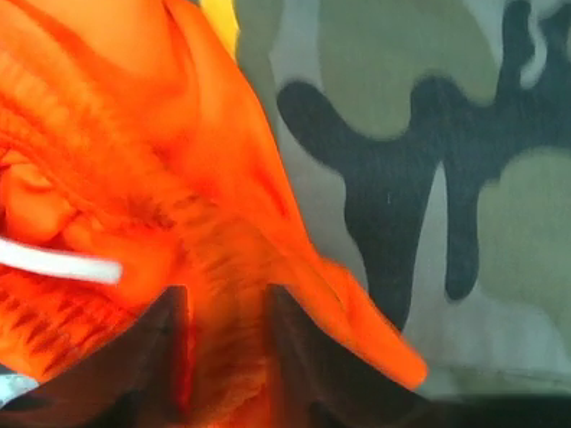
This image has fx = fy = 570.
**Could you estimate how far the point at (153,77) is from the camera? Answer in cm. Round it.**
17 cm

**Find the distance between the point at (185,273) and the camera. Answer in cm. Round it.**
15 cm

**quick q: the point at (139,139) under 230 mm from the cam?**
yes

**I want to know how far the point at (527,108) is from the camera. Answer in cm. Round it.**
18 cm

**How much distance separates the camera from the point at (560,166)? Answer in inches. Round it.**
7 in

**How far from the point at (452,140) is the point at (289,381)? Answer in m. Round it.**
0.11 m

